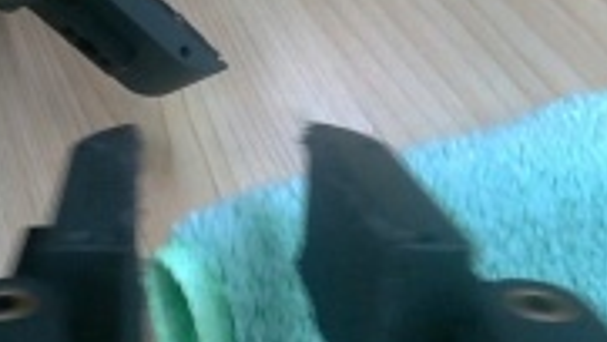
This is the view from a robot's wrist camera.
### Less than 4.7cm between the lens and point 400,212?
nope

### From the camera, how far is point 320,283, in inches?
Maybe 3.8in.

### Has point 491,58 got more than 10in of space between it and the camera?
nope

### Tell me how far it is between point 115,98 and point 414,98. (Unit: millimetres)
Approximately 81mm.

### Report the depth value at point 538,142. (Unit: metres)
0.179m.

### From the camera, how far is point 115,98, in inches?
Maybe 7.9in.

